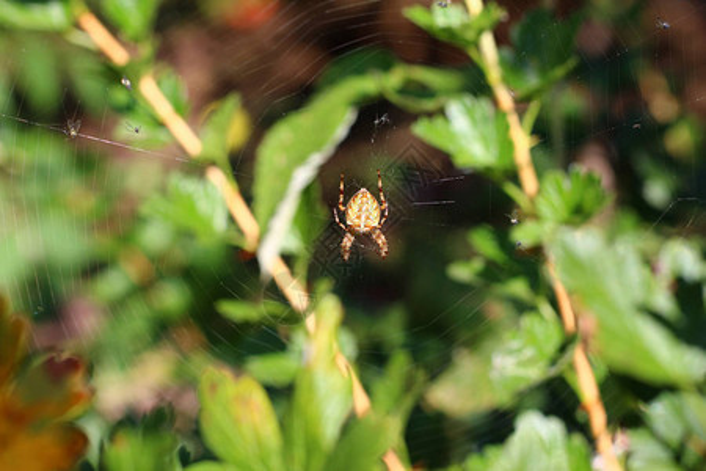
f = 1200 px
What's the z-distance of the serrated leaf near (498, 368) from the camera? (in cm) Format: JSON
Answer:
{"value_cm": 31.1}
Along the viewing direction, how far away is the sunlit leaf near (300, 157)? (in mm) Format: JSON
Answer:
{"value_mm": 263}
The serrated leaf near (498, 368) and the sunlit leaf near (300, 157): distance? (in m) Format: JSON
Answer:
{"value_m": 0.086}
